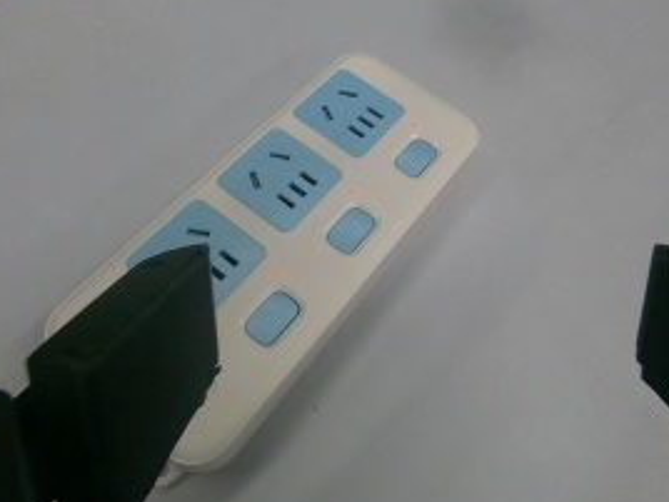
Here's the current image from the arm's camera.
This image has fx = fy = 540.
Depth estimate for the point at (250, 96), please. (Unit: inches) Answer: 10.0
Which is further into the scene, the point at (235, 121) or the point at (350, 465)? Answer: point at (235, 121)
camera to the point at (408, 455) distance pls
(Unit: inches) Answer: 7.6
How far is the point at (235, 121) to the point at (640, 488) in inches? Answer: 8.7
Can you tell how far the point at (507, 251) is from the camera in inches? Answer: 9.0
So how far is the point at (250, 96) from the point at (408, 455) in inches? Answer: 6.7
